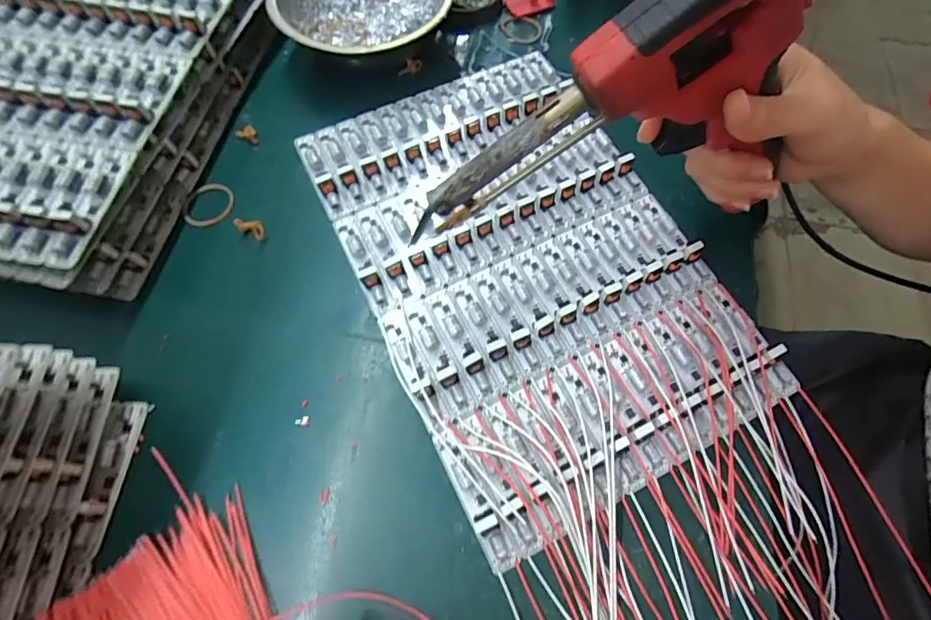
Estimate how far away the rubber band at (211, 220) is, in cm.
30.9
